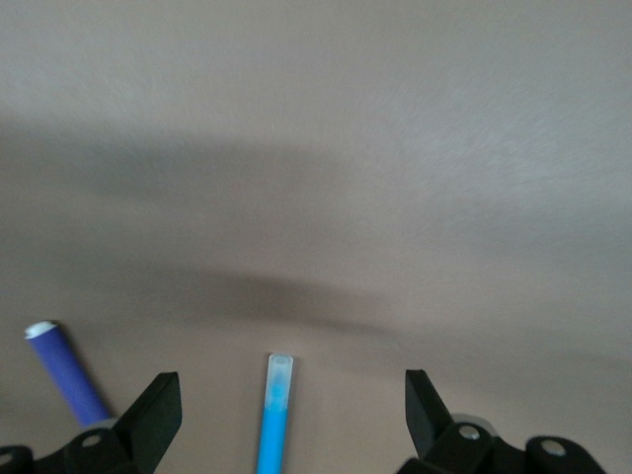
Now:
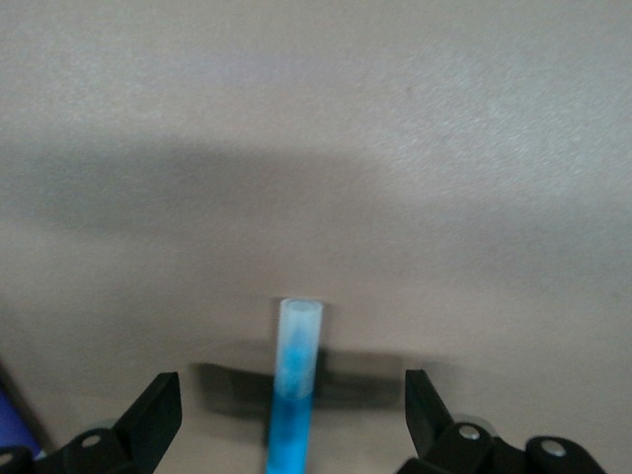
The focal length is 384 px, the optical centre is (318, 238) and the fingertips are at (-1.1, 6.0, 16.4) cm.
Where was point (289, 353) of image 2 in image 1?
[272, 386]
